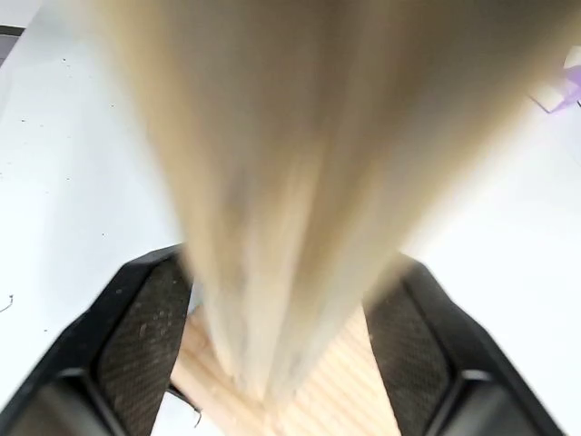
Between point (398,402) and point (13,99), the one more in the foreground is point (398,402).
The distance of point (41,133) from point (45,210) is about 8cm.
Point (130,223) and point (61,110) sit about 14cm from each other.
